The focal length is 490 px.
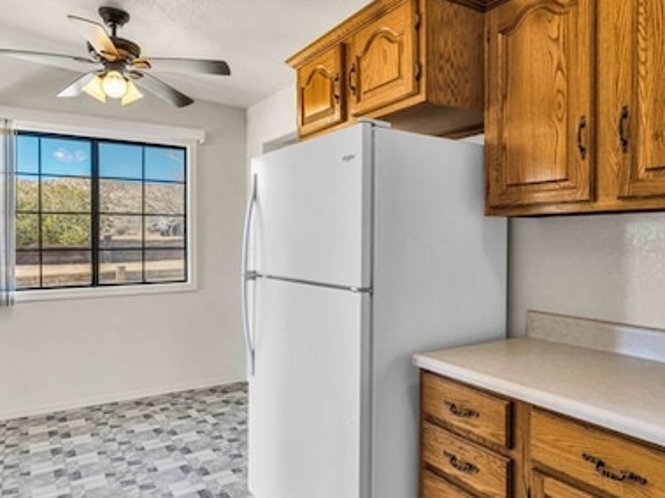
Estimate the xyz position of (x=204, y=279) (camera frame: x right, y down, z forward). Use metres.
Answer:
(-1.11, 0.27, 4.11)

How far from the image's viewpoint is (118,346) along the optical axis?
3700 mm

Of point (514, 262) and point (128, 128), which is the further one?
point (128, 128)

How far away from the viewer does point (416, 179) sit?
5.64ft

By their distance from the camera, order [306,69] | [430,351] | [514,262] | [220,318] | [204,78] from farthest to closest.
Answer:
[220,318], [204,78], [306,69], [514,262], [430,351]

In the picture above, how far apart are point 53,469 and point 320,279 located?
2.04 meters

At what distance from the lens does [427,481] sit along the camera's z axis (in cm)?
168

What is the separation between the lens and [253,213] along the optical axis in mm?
2231

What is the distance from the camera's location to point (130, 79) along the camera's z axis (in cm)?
262

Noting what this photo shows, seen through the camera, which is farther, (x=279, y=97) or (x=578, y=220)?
(x=279, y=97)

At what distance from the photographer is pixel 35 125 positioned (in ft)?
11.0

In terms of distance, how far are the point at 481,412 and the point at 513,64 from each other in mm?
1195

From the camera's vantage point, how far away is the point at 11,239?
322 centimetres

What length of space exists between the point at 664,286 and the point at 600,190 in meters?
0.41

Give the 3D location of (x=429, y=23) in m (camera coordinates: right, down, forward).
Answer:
(0.34, -0.80, 1.79)

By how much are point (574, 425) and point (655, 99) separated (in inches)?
35.8

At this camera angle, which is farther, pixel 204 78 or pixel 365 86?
pixel 204 78

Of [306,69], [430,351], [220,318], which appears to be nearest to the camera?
[430,351]

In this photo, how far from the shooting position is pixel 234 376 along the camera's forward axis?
14.0 feet

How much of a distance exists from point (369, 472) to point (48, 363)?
2846 millimetres

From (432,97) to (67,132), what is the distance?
292 centimetres

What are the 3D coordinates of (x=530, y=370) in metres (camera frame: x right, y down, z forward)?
(0.59, 0.37, 1.51)

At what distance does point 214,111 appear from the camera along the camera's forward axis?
4.12 m
